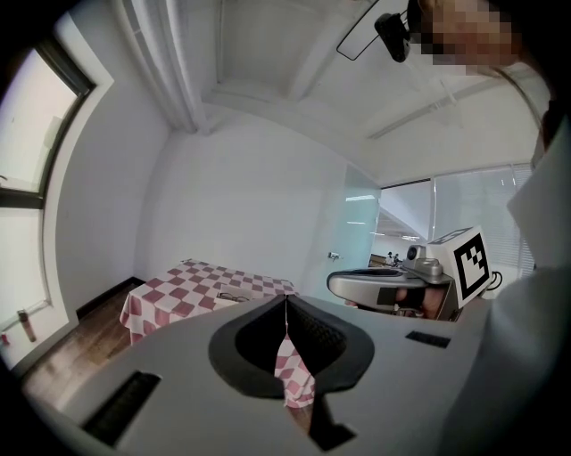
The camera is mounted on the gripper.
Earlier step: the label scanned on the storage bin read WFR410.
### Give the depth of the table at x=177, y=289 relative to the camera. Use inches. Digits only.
18.8

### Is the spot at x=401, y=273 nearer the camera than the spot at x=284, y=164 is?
Yes.

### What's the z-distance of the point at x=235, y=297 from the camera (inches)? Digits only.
22.0

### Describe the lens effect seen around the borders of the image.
Fisheye distortion with dark corners.

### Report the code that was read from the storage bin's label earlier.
The storage bin's label read WFR410.

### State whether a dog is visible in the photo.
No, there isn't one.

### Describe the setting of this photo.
A white-walled indoor room.

